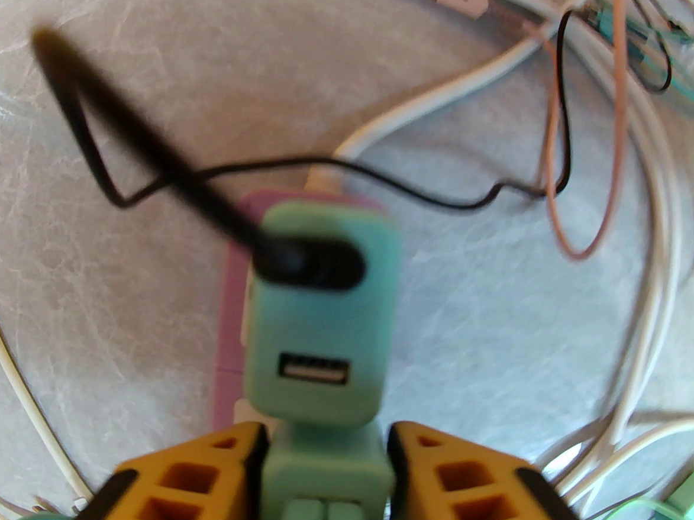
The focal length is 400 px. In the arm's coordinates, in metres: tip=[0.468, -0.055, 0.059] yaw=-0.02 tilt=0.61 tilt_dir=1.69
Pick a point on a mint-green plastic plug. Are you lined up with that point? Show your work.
Mint-green plastic plug: pixel (325, 465)
Going straight down, the gripper lands at: (296, 417)
Offset right in the picture ≈ 0.008 m
Offset up in the picture ≈ 0.000 m
Picture right, in the arm's axes = (cos(yaw), sin(yaw)) = (cos(-0.02), sin(-0.02)) = (1.000, -0.020)
Picture up, in the arm's axes = (-sin(yaw), cos(yaw)) = (0.020, 1.000)
Move = offset right × picture right + offset up × picture up = 0.008 × (1.000, -0.020) + 0.000 × (0.020, 1.000) = (0.008, 0.000) m
Goal = tip + move = (0.468, -0.055) + (0.008, 0.000) = (0.476, -0.055) m
Length of the move = √(0.008² + 0.000²) = 0.008 m
Lined up (within 0.02 m)? 0.008 < 0.02, so yes
